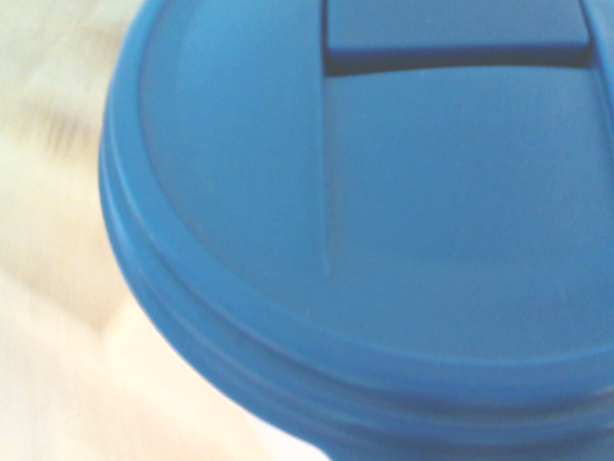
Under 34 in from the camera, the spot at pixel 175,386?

yes

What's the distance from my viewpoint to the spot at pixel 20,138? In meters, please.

0.577

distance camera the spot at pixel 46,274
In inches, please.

19.7

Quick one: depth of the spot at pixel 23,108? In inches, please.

23.3

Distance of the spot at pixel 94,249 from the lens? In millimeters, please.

504

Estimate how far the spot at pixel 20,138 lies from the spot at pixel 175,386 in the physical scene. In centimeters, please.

29.1

